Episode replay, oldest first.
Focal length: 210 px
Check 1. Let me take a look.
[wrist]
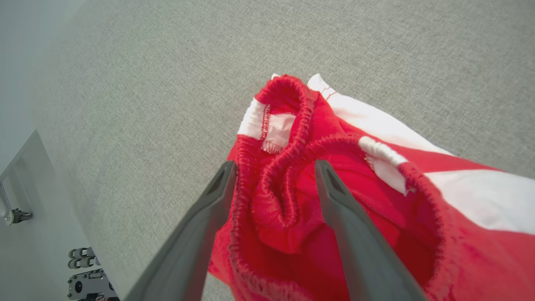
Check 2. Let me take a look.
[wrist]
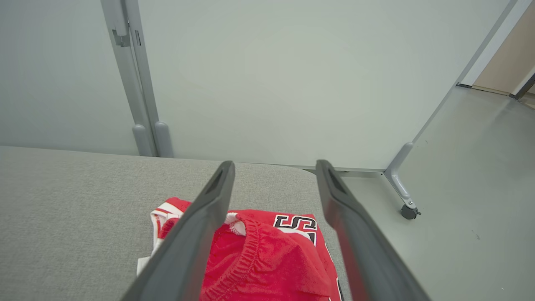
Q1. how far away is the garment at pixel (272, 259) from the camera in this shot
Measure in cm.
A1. About 18.1 centimetres.

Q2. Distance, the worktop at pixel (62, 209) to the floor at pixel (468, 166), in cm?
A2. About 170.2 centimetres.

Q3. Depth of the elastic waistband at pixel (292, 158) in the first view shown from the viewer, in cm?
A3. About 11.0 centimetres.

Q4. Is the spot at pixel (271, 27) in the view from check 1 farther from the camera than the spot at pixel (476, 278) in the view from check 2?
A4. No.

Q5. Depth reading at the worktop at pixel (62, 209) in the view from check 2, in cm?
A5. About 25.1 centimetres.

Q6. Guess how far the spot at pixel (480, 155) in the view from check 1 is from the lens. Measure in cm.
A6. About 12.4 centimetres.

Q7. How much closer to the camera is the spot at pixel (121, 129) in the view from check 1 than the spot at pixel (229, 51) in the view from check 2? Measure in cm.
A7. 31.9 centimetres.

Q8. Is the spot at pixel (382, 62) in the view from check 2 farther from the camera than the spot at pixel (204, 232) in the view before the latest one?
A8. Yes.

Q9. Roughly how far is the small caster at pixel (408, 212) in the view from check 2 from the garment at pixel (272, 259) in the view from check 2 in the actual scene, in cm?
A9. About 88.4 centimetres.

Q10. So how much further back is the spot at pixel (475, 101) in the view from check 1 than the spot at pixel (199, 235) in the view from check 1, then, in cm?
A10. About 6.7 centimetres.

